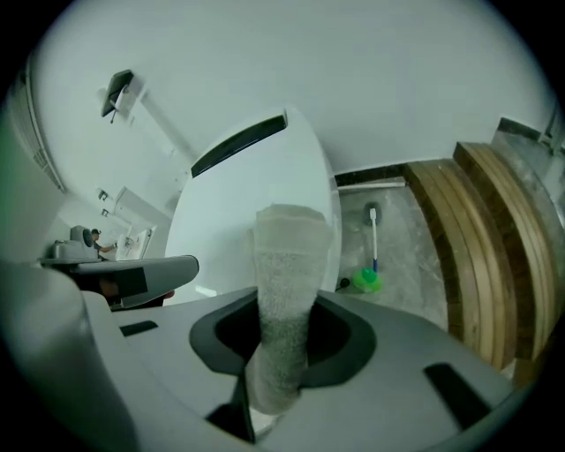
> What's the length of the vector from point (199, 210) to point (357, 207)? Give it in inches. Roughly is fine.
25
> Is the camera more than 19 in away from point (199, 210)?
No
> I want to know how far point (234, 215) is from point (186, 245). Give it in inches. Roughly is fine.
5
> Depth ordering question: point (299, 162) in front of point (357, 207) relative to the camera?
Yes
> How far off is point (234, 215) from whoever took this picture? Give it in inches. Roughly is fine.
8
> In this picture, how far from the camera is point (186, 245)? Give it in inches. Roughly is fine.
9
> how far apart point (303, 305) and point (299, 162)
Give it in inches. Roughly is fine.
7
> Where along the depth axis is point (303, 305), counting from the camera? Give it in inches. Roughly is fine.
3
